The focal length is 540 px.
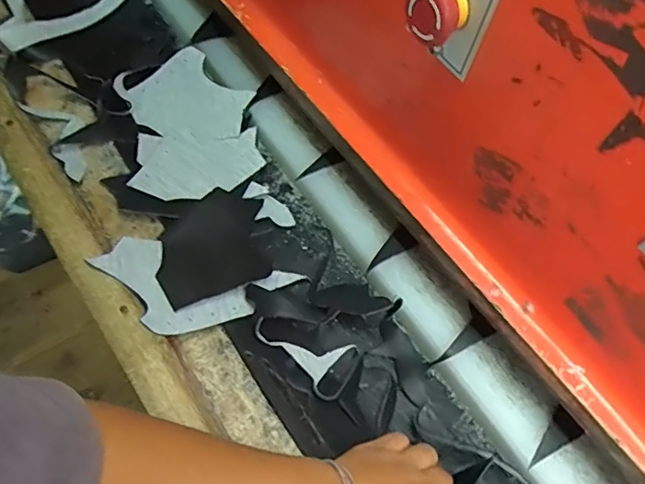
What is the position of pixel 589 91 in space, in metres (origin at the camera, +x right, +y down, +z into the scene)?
(0.145, -0.081, 0.291)

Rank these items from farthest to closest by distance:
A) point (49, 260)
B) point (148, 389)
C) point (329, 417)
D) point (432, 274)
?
point (49, 260) > point (432, 274) > point (329, 417) > point (148, 389)

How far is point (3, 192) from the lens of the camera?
43.06 inches

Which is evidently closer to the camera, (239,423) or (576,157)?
(576,157)

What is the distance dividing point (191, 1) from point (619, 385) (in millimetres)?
571

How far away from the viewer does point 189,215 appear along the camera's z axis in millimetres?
516

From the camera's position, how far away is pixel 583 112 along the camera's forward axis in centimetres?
29.9

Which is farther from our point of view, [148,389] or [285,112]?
[285,112]

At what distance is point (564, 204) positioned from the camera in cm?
34.8

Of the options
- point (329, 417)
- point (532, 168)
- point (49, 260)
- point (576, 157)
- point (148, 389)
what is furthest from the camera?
point (49, 260)

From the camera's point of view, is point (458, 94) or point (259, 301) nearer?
point (458, 94)

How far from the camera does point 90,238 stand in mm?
470

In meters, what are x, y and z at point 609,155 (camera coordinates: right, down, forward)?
(0.162, -0.049, 0.302)

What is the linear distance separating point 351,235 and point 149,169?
0.692ft

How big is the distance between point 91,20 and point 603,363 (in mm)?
586

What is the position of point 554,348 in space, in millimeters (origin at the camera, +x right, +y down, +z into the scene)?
(178, 82, 413)

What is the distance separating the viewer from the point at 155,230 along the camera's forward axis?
50.2 cm

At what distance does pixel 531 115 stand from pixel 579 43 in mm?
55

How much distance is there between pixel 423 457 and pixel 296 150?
0.313 meters

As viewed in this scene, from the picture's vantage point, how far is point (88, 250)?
1.522 feet

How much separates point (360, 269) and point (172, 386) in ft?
0.687

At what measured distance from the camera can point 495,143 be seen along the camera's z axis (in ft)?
1.216

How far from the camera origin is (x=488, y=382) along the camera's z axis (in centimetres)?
45.5
